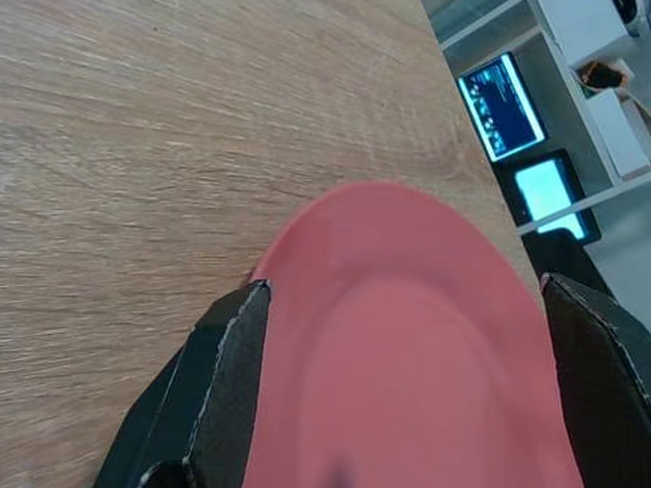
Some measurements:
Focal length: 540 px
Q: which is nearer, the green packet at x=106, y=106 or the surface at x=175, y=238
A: green packet not found
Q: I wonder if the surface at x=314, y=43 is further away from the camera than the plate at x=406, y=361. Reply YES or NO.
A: YES
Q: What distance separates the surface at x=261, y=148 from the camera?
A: about 176 mm
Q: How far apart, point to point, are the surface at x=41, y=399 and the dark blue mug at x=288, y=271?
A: not in this picture
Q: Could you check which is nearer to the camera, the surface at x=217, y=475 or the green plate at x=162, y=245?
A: green plate not visible
